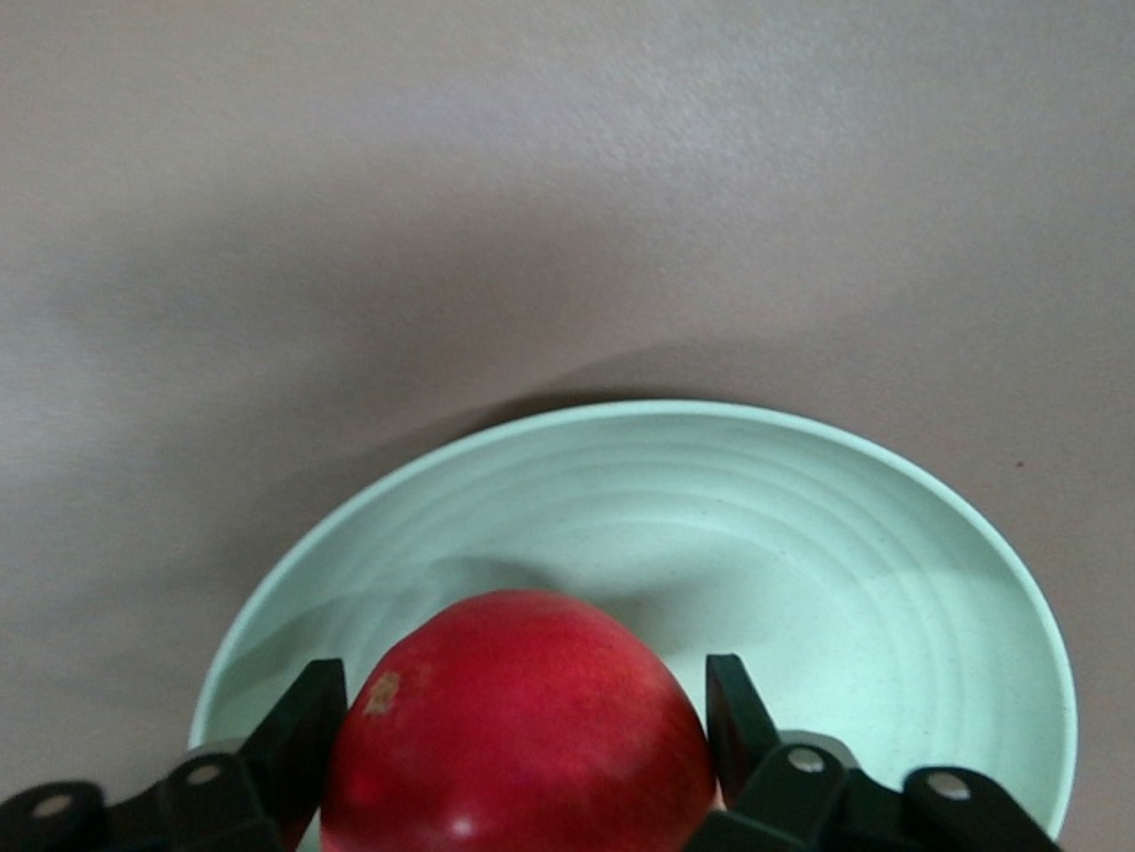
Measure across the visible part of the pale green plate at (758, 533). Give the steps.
True size ≈ 19.3 cm
Opposite edges: (287, 556), (1059, 637)
Size in pixels = √((1059 − 287)² + (637 − 556)²) = 776 px
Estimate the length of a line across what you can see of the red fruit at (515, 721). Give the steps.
True size ≈ 6.9 cm
Opposite edges: (344, 721), (699, 721)
Size in pixels = 699 − 344 = 355 px
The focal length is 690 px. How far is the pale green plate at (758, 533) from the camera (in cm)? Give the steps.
Distance = focal length × true size / size in pixels = 690 × 19.3 / 776 = 17.2 cm
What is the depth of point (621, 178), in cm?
16.1
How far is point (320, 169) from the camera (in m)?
0.158
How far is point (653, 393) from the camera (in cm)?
17.7
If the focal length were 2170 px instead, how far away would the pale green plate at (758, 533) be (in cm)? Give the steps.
Distance = focal length × true size / size in pixels = 2170 × 19.3 / 776 = 54.0 cm
